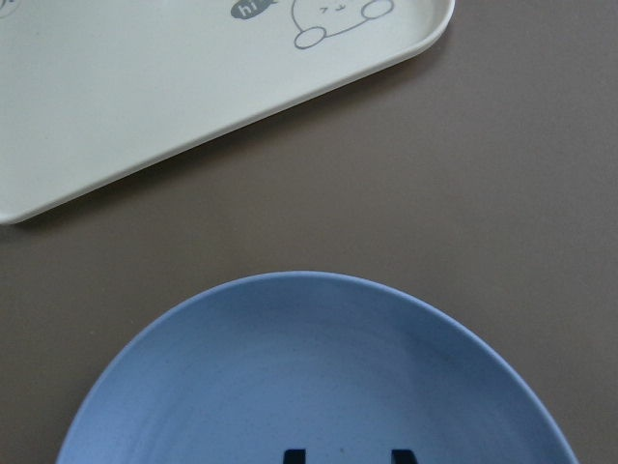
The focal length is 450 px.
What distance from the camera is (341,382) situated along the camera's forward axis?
0.206 meters

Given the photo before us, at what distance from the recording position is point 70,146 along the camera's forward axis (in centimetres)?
26.6

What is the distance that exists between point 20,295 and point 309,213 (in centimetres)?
17.0

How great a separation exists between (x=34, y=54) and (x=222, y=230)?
18.2 centimetres

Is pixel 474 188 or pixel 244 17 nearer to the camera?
pixel 474 188

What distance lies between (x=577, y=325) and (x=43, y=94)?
1.060ft

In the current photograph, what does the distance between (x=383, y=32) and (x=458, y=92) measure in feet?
0.177

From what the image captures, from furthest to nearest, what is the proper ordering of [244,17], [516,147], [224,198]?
[244,17] > [224,198] > [516,147]

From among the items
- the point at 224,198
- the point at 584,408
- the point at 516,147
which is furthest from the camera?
the point at 224,198

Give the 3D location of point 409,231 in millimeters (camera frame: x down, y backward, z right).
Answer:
(0, -219, 49)

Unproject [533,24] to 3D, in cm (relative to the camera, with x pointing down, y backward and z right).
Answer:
(-10.7, -23.2, 11.6)

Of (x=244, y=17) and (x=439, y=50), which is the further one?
(x=244, y=17)

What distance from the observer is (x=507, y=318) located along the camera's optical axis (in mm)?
202

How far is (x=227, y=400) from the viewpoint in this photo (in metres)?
0.212

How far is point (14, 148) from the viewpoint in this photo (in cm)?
27.3

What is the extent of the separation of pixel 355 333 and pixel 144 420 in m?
0.108

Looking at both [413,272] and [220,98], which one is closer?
[413,272]

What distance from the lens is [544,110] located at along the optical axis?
22.1 cm

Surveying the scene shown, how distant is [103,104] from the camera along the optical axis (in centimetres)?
26.9

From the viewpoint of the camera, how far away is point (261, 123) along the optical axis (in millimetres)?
248

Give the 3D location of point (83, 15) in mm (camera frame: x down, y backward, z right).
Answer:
(-139, -288, -147)

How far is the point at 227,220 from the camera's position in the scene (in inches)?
9.37

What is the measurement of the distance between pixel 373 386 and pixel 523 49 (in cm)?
18.5
